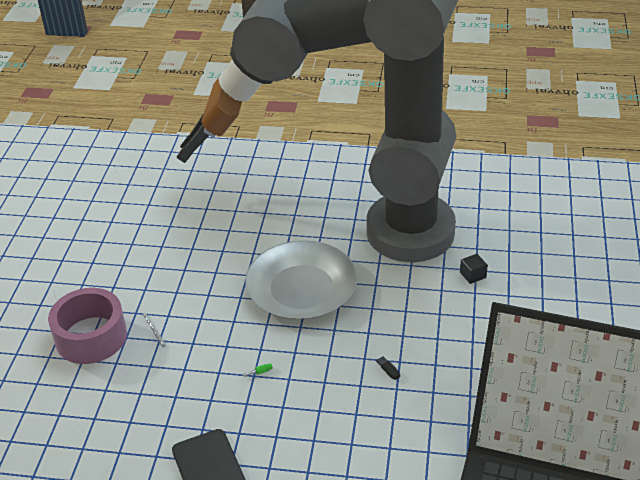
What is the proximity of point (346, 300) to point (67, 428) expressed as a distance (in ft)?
1.348

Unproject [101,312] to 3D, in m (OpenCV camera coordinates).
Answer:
(-0.308, 0.102, 1.430)

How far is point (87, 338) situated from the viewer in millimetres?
1343

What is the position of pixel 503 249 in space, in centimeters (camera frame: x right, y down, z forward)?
(27.5, 1.4, 151.8)

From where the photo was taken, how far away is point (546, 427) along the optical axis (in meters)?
1.196

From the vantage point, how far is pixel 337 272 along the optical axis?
1478 millimetres

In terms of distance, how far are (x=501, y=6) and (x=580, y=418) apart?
2.317 meters

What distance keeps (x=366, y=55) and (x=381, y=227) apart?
1655mm

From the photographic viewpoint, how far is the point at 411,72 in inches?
51.81

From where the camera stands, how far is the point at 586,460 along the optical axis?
3.909 feet

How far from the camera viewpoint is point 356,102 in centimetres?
288.7

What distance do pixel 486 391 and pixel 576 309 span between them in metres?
0.280

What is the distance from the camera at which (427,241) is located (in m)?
1.484

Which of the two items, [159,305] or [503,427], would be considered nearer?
[503,427]

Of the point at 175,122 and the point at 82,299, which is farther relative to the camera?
the point at 175,122

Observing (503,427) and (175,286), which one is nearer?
(503,427)

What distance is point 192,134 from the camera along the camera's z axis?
157.9cm

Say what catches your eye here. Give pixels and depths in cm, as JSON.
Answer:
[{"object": "plate", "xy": [301, 279], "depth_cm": 147.8}]
